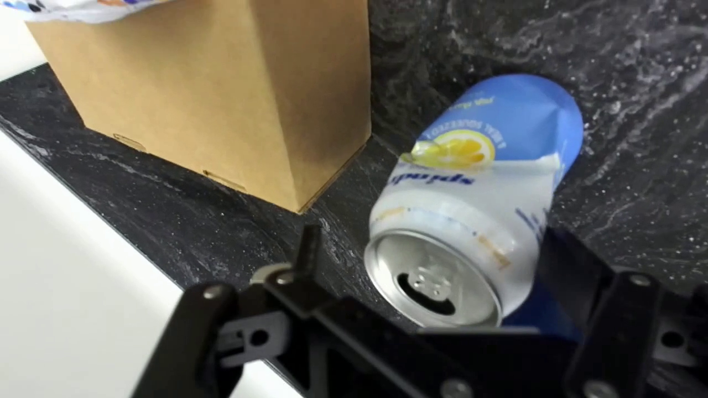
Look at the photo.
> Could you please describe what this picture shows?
A robot gripper is at an opened, crushed-looking drink can with a blue and white label, lying on a dark marbled surface near a brown cardboard box.
> is the point at (328, 366) nearer to camera compared to the point at (87, 84)
Reply YES or NO.
YES
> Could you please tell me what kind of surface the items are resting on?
A black, marble-patterned surface
> Where along the depth axis is the can at pixel (470, 194), counting from the camera? Round it. Write numbers in words.
fourteen centimetres
